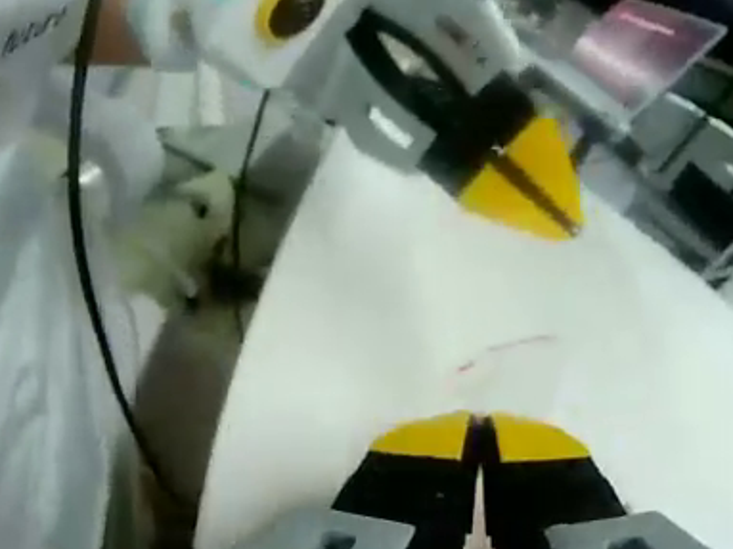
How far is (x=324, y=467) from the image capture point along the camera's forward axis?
0.110 m

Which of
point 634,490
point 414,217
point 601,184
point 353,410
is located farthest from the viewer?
point 601,184

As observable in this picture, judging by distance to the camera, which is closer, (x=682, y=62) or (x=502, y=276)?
(x=502, y=276)

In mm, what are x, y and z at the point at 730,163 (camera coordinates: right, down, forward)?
(3205, -943, 2455)

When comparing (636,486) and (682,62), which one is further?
(682,62)

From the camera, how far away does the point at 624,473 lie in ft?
0.525

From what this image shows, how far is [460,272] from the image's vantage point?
0.224 meters

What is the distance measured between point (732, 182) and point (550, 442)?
3970 millimetres

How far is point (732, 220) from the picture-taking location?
196.0cm

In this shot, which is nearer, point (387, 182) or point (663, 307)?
point (387, 182)

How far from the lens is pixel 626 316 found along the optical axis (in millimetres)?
311

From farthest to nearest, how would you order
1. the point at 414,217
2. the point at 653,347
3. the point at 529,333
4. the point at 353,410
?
the point at 653,347, the point at 414,217, the point at 529,333, the point at 353,410

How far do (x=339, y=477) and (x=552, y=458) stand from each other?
0.200ft

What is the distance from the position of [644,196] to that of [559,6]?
9.919ft

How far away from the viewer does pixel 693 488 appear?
16.9 centimetres

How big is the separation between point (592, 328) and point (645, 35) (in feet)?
1.981

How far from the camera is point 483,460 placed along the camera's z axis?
0.097 metres

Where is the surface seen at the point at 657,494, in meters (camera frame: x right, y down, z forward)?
(0.145, 0.128, 0.155)

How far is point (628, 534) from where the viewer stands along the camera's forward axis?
0.049 metres

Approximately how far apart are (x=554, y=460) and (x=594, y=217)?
538 mm

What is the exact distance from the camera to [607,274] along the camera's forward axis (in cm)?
36.5

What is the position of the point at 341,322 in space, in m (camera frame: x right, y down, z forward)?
(-0.010, 0.018, 0.155)

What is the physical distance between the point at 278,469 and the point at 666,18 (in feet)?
2.671
